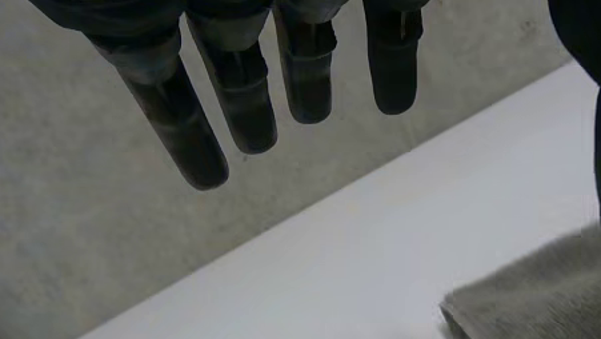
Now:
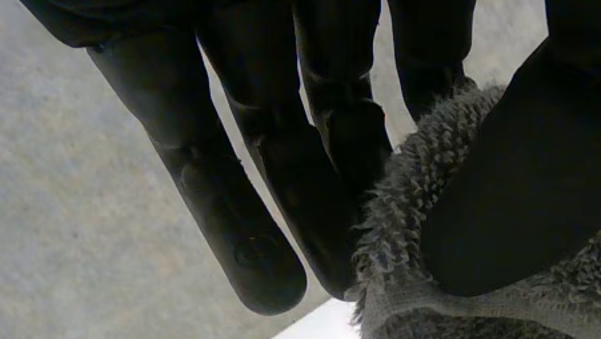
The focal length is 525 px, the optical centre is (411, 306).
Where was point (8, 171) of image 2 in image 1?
out of view
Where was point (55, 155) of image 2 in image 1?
[21, 34]
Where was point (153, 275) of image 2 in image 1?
[127, 171]
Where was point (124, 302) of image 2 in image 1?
[97, 196]
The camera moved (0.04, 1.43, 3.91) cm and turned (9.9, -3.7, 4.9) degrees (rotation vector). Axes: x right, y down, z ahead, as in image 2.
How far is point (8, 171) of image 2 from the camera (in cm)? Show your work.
Same point in image 1: out of view, so can't triangulate
Depth by eye ≈ 53.5 cm
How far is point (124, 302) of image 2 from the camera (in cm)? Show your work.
Same point in image 1: (97, 196)
Lens distortion: small
With the camera's turn undone = (97, 196) rotated by (-9.9, 3.7, -4.9) degrees = (142, 315)
Parallax in x = 142 - 124 = 18 px
Pixels from centre = 142 - 411 = -269 px
Depth = (focal length * move right - pixels from centre * move ahead) / parallax = (525 * 0.04 - (-269) * 3.91) / 18 = (21 - (-1051.79)) / 18 = 1072.79 / 18 = 59.6 cm
